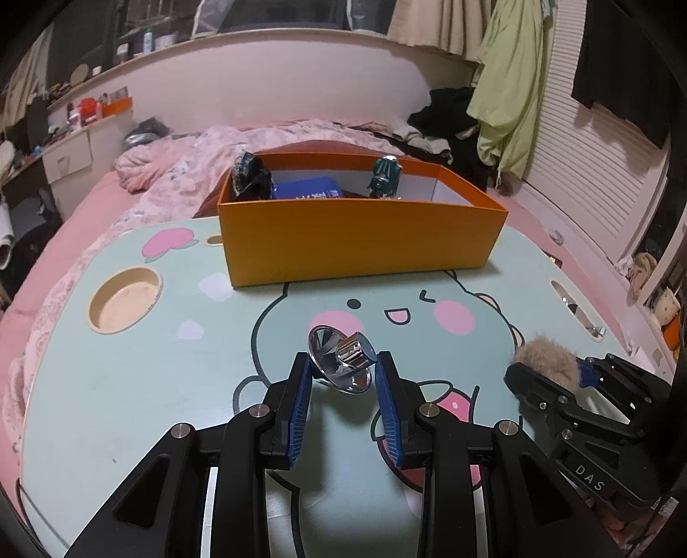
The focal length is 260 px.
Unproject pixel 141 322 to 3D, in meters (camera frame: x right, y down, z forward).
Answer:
(-0.149, 0.026, 0.152)

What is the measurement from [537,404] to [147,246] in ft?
1.171

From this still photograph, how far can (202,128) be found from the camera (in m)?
1.046

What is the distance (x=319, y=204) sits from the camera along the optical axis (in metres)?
0.152

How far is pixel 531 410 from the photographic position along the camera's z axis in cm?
13.0

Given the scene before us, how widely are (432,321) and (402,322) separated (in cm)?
2.3

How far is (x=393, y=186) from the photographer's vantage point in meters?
0.256

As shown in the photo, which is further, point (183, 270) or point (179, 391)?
point (183, 270)

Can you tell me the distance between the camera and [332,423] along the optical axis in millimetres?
125

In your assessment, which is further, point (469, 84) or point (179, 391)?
point (469, 84)

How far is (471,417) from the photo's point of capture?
0.130m

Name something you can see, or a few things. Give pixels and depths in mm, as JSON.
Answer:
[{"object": "rumpled quilt", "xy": [180, 159], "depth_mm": 561}, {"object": "mint cartoon lap table", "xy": [172, 386], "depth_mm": 125}, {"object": "blue packet", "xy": [307, 189], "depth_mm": 218}, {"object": "green toy", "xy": [384, 174], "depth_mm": 250}, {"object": "orange box", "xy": [357, 241], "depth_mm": 180}]

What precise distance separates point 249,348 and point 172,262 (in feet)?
0.403

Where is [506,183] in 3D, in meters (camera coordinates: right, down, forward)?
(0.719, -0.464, 0.933)

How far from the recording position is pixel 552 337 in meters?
0.177

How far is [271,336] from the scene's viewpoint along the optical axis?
161 millimetres

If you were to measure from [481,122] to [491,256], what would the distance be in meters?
0.996

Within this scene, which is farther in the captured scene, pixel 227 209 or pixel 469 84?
pixel 469 84
